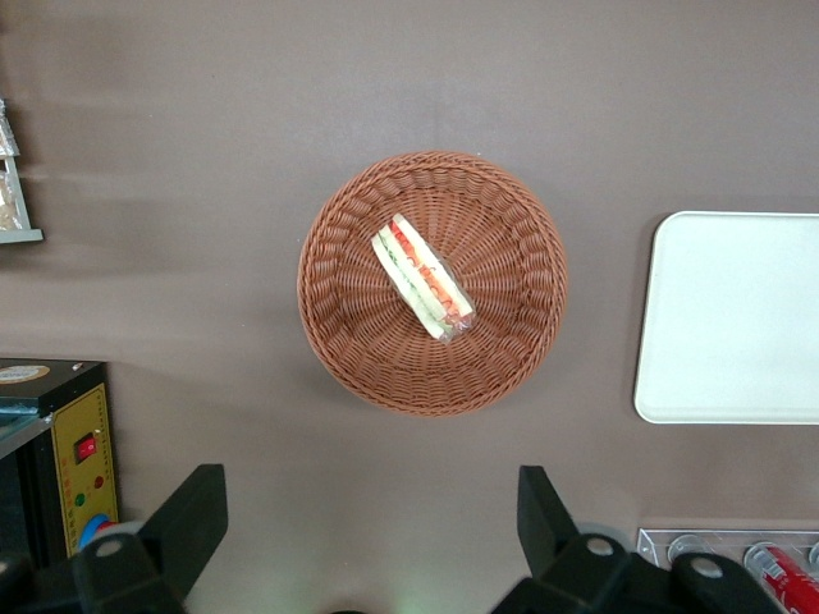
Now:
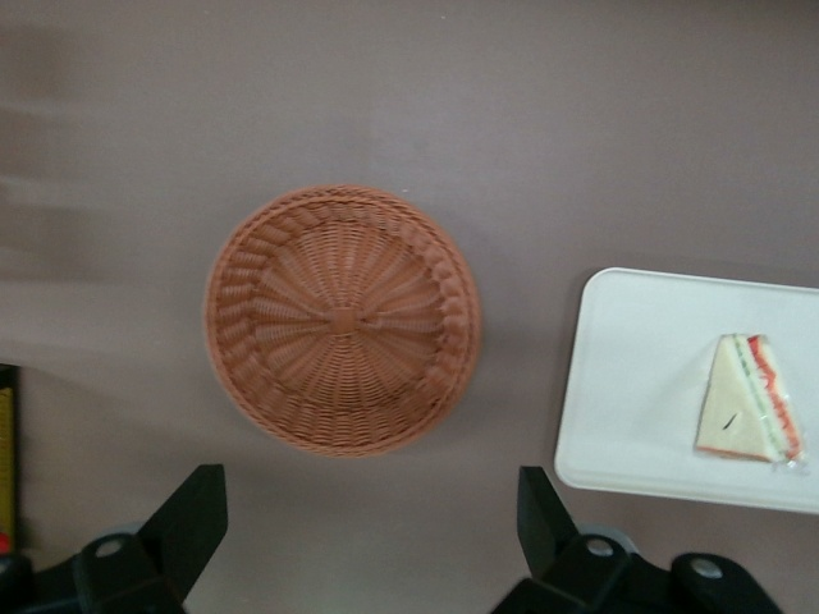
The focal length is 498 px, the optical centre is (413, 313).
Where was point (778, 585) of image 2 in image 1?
out of view
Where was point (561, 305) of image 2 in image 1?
[634, 252]
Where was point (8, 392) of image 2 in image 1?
[102, 387]
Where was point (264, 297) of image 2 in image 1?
[347, 270]
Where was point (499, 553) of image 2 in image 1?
[585, 493]
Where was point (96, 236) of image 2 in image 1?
[173, 225]
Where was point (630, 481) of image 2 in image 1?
[705, 413]
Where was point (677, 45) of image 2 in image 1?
out of view
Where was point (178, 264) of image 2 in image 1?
[258, 245]
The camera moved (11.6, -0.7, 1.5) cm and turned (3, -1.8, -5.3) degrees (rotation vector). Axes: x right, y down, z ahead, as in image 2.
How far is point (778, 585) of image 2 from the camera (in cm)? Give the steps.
Same point in image 1: out of view, so can't triangulate
Depth by eye ≈ 61.4 cm
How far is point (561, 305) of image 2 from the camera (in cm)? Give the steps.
Same point in image 1: (634, 252)
Lens distortion: small
Corrected for the turn = (634, 252) rotated by (-3, 1.8, 5.3) degrees = (656, 299)
Parallax in x = 656 - 561 = 95 px
Pixels from centre = 656 - 413 = 243 px
Depth = (focal length * move right - pixels from centre * move ahead) / parallax = (498 * 11.6 - 243 * 1.5) / 95 = (5776.8 - 364.5) / 95 = 5412.3 / 95 = 57.0 cm
